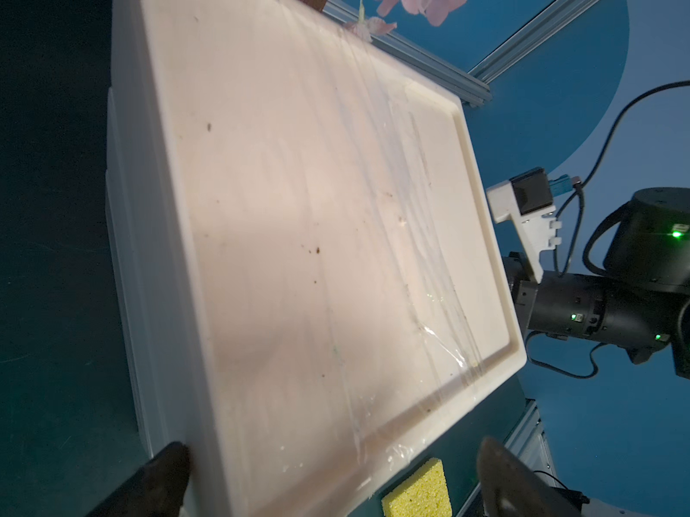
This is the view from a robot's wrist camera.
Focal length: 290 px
<question>Depth reading at the point at <447, 245>? Give it in inches.</question>
<answer>6.3</answer>
<question>At what distance from the camera does the point at <534, 446> appear? Give it in inches.</question>
<answer>24.9</answer>
<question>Where along the depth axis is the point at <663, 193>, counting from the camera? Give it in inches.</question>
<answer>10.1</answer>
<question>I want to know how far the point at <327, 253> is from the point at <394, 171>. Give it in inches.</question>
<answer>2.3</answer>
<question>What is the Euclidean distance between the point at <663, 193> and the point at <534, 446>? Give it in inches.</question>
<answer>23.6</answer>
